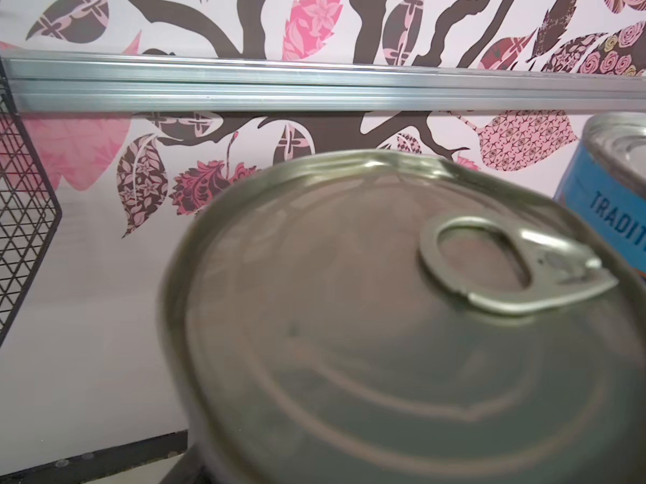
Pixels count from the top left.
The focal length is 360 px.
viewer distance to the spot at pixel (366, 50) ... 12 in
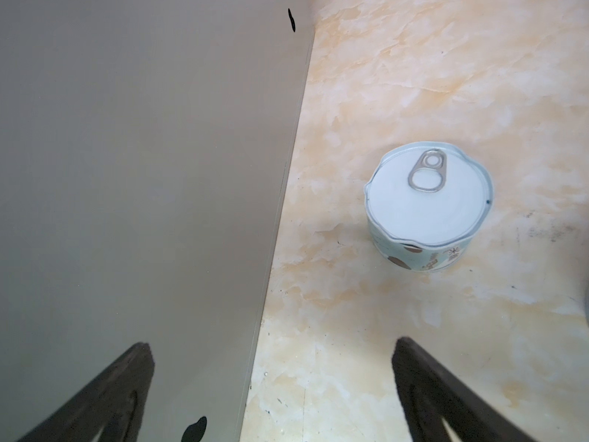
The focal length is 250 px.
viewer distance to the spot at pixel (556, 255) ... 8 in
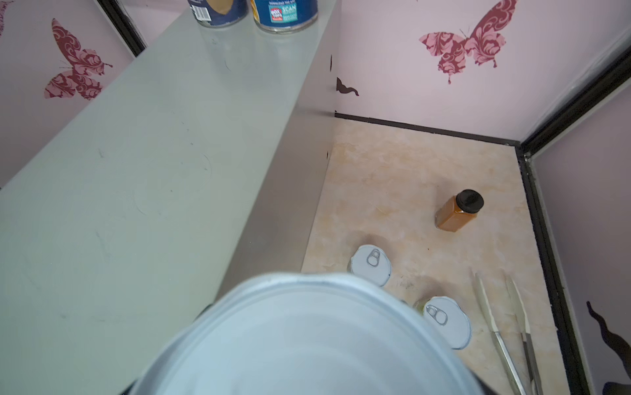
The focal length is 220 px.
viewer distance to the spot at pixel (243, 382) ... 3 in
